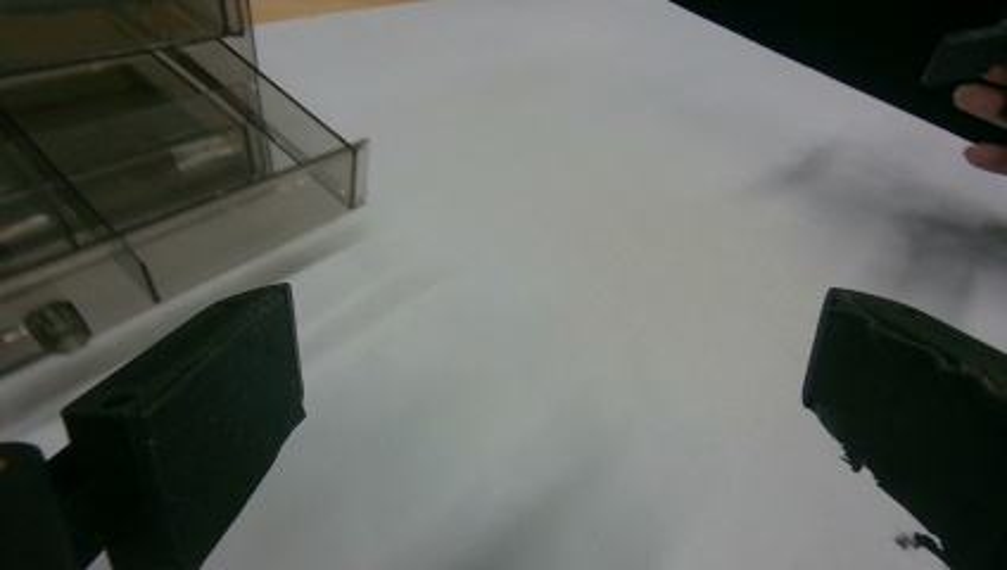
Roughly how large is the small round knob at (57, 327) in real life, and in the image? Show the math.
Actual span ≈ 1.3 cm
Edge pixels: (45, 304), (69, 350)
Apparent span = √((69 − 45)² + (350 − 304)²) = 52 px
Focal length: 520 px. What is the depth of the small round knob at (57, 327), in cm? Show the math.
Depth = focal length × actual span / apparent span = 520 × 1.3 / 52 = 13.0 cm
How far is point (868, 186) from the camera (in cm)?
37.3
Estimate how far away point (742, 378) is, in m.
0.23
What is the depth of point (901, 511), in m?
0.20
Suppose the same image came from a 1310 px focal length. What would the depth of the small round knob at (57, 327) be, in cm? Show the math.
Depth = focal length × actual span / apparent span = 1310 × 1.3 / 52 = 32.8 cm
